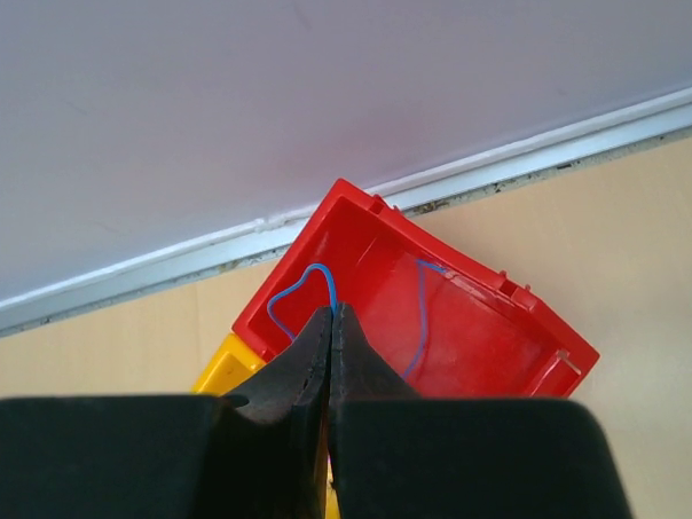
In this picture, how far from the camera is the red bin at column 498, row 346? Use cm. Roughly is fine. The depth of the red bin at column 498, row 346 is 29 centimeters.
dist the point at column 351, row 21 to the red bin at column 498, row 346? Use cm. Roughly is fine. Going straight from the point at column 351, row 21 to the red bin at column 498, row 346 covers 21 centimeters.
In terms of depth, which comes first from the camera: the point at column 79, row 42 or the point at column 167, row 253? Of the point at column 79, row 42 and the point at column 167, row 253, the camera is closer to the point at column 79, row 42.
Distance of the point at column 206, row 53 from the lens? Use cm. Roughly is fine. Along the camera's viewing axis, the point at column 206, row 53 is 21 centimeters out.
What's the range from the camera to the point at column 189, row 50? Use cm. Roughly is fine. Seen from the camera, the point at column 189, row 50 lies at a depth of 21 centimeters.
